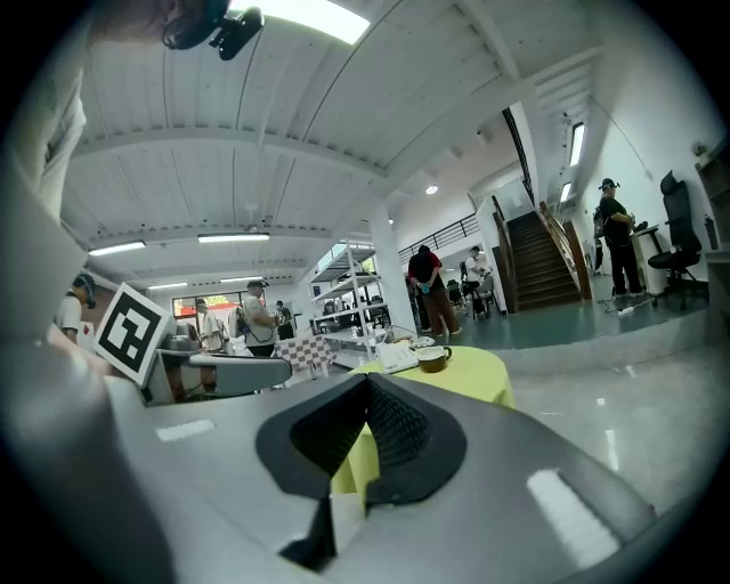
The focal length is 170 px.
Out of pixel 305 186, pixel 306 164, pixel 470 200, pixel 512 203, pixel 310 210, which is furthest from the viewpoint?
pixel 470 200

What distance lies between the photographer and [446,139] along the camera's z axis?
1.44 meters

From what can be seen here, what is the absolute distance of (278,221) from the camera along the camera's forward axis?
9.174 feet

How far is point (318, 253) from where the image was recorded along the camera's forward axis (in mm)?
4115

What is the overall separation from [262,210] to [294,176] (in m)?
0.88

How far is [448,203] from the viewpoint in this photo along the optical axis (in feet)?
19.93

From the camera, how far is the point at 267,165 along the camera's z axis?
1.61 m

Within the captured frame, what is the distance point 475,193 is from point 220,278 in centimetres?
895.3

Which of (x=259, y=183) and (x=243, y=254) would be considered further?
(x=243, y=254)

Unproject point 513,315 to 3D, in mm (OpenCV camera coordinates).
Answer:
(2346, 428, 2268)

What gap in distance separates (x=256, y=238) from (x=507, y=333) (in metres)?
3.83

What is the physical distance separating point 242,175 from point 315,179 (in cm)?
94.1

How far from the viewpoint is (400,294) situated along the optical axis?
7.389 feet

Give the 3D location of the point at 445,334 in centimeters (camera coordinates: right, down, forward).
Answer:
(121.3, 72.0, 251.4)

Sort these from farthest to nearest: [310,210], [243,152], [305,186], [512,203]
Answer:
[512,203] → [310,210] → [305,186] → [243,152]

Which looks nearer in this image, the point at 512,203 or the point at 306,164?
the point at 306,164

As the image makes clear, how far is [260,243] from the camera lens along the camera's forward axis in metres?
3.37

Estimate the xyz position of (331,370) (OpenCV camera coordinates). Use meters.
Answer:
(-0.638, 1.429, 2.824)

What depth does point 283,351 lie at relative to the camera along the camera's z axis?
1.78m

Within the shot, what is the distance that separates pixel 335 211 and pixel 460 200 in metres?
5.33

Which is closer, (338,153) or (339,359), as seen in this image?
(338,153)

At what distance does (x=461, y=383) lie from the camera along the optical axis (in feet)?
1.33

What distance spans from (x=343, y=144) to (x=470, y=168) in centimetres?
593.5
